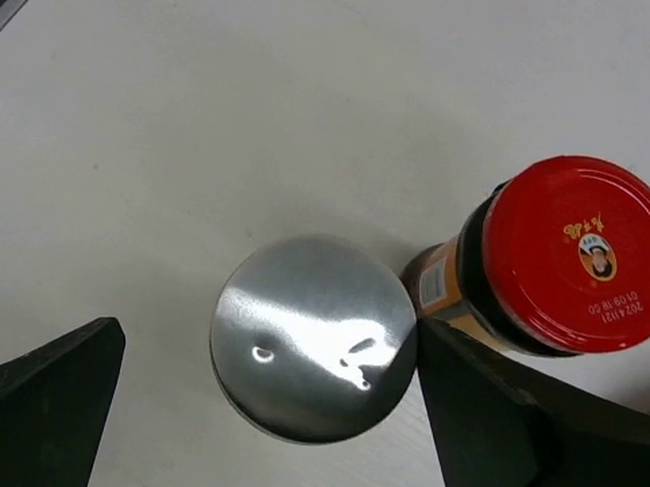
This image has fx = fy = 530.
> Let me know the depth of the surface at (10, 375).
about 0.094m
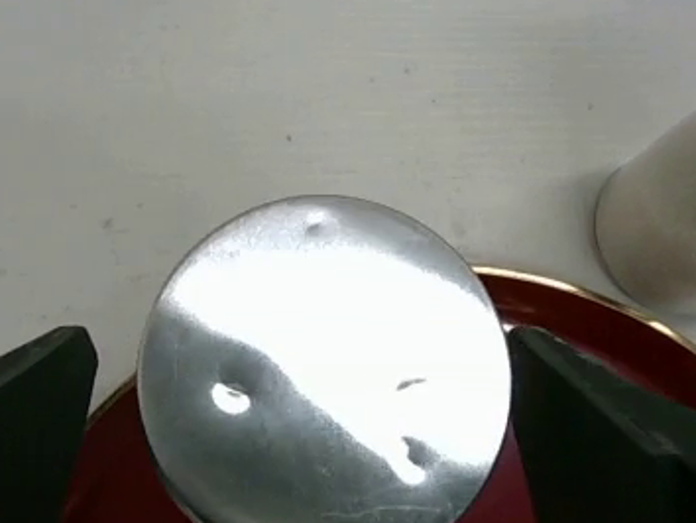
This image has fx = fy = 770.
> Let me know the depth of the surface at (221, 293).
about 0.118m
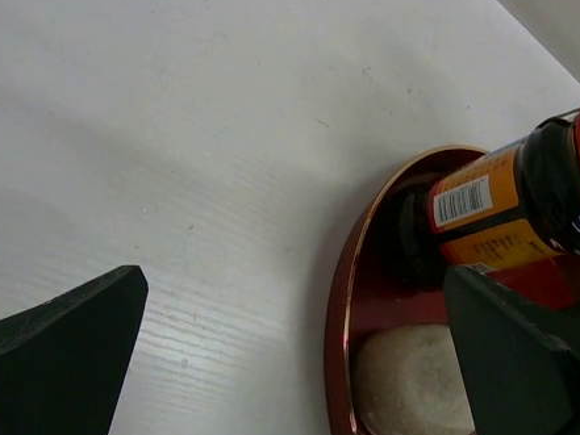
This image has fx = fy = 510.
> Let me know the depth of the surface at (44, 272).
about 0.200m
